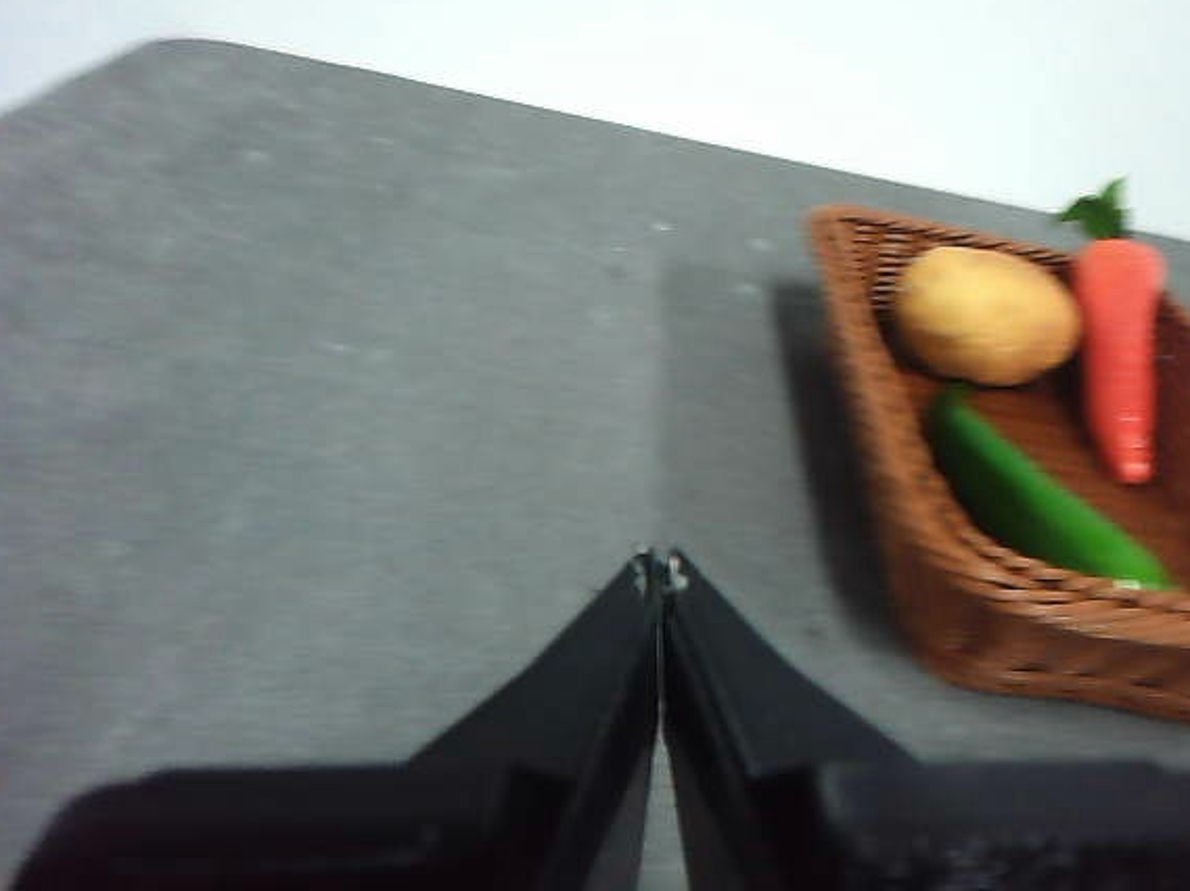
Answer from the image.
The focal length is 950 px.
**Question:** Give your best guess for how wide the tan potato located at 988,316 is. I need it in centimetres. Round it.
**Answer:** 6 centimetres

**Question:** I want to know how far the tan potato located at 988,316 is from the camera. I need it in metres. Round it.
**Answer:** 0.42 metres

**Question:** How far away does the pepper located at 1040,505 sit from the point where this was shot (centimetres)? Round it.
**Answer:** 33 centimetres

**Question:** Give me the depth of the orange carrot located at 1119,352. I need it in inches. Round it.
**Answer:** 17 inches

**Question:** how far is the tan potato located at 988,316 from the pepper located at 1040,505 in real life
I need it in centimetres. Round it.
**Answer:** 12 centimetres

